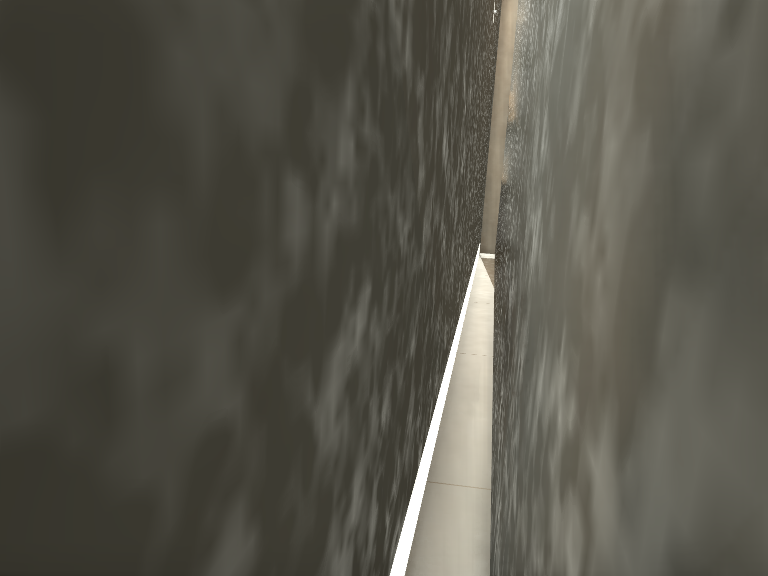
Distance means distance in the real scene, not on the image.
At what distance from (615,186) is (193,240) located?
0.399ft

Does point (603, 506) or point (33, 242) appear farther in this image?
point (603, 506)

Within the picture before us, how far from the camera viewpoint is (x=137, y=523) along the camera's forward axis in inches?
4.21

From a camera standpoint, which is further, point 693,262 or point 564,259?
point 564,259

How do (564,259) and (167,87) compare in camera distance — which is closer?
(167,87)

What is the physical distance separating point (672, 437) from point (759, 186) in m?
0.047

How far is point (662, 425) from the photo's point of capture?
0.102m

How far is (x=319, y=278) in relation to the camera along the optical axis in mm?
209

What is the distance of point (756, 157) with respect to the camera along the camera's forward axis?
7.4 cm

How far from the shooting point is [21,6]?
0.234ft

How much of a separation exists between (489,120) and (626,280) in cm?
295.8

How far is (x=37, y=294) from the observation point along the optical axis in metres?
0.078

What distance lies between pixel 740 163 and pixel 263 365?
0.425ft

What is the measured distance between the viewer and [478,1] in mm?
1030

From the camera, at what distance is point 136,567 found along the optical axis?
0.108m

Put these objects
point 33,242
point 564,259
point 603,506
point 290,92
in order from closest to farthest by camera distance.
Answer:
point 33,242 < point 603,506 < point 290,92 < point 564,259

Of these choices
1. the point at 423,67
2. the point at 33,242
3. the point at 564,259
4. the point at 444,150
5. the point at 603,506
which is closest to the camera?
the point at 33,242

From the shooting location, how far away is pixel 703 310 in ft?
0.287

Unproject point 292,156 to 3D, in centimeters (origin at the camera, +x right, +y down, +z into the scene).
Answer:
(-2.9, -4.2, 17.0)

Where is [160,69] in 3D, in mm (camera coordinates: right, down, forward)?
(-43, -42, 101)

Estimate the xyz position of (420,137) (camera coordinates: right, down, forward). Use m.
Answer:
(0.030, -0.125, 0.440)

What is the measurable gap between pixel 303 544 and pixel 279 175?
0.152 m
